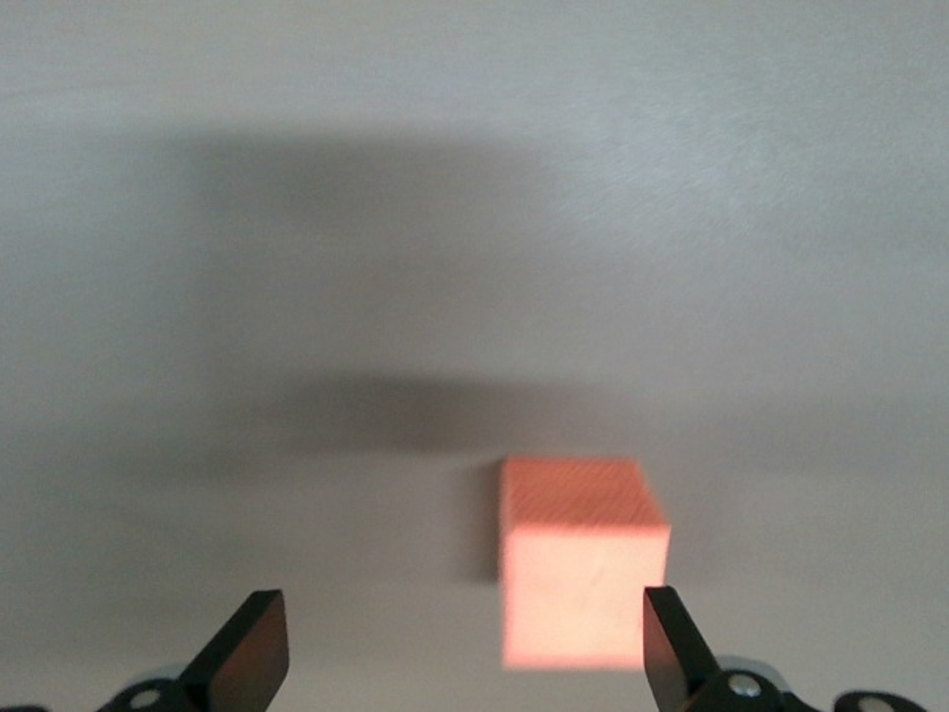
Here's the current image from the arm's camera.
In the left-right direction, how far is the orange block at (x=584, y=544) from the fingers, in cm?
For the orange block at (x=584, y=544): 4.1 cm to the right.

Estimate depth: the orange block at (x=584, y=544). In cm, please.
The depth is 23.2 cm.

